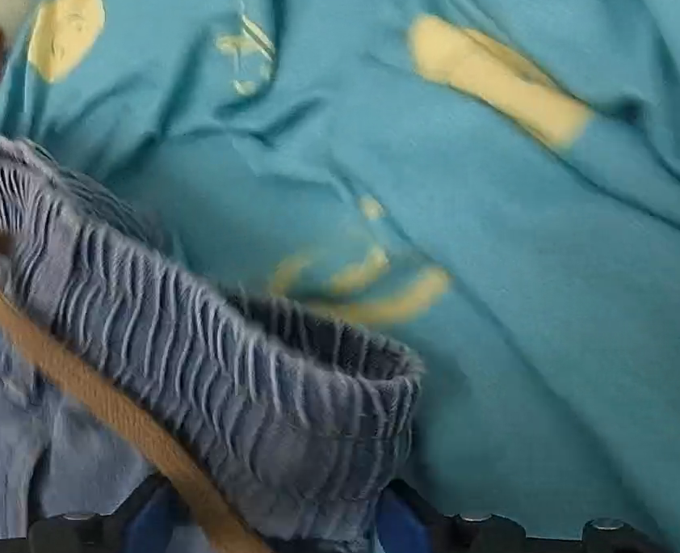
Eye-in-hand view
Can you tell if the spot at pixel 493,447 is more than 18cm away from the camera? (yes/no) no
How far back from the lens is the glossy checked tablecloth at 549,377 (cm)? I don't see any glossy checked tablecloth in this image.
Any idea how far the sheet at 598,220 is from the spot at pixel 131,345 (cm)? about 11.4cm
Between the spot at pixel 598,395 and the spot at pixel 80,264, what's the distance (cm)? about 12.7cm
